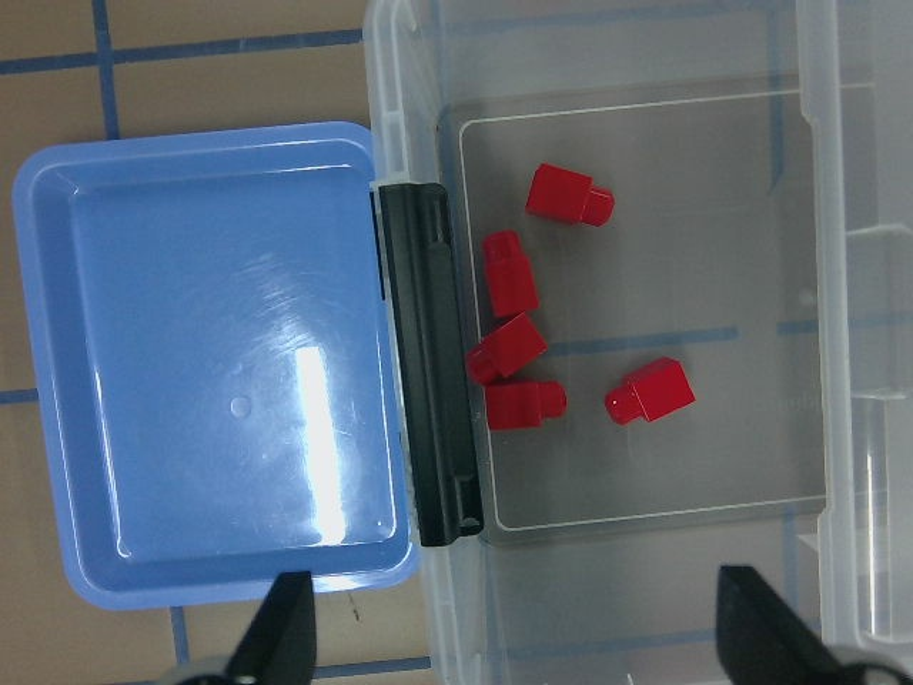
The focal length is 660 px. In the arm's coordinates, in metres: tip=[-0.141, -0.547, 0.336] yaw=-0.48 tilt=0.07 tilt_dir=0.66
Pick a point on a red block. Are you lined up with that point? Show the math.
Red block: pixel (654, 391)
Going straight down, the gripper lands at: (478, 441)
Error right in the image ~ 0.130 m
Error up in the image ~ 0.007 m
Image right, in the arm's axes = (cos(yaw), sin(yaw)) = (cos(-0.48), sin(-0.48)) = (0.887, -0.462)
Image up, in the arm's axes = (-sin(yaw), cos(yaw)) = (0.462, 0.887)
Move = error right * image right + error up * image up = 0.130 * (0.887, -0.462) + 0.007 * (0.462, 0.887) = (0.119, -0.054) m
Target = tip + move = (-0.141, -0.547) + (0.119, -0.054) = (-0.022, -0.601) m
Length of the move = sqrt(0.119**2 + (-0.054)**2) = 0.131 m
Lined up (within 0.02 m)? 0.131 >= 0.02, so no
